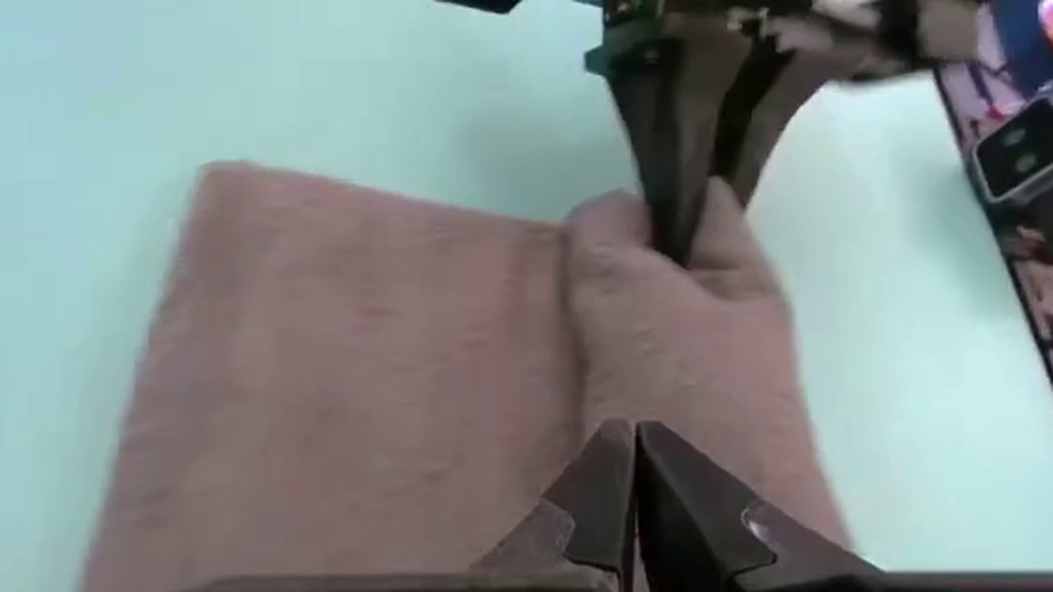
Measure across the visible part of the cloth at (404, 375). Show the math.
Physical size ≈ 19.2 cm
Endpoints: (124, 430), (782, 301)
Size in the image = √((782 - 124)² + (430 - 301)²) = 671 px
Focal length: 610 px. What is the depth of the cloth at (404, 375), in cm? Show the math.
Distance from the camera = focal length × physical size / size in the image = 610 × 19.2 / 671 = 17.5 cm
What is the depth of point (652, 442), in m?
0.094
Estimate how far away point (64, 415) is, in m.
0.155
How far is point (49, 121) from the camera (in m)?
0.193
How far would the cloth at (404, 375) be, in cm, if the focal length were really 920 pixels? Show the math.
Distance from the camera = focal length × physical size / size in the image = 920 × 19.2 / 671 = 26.3 cm
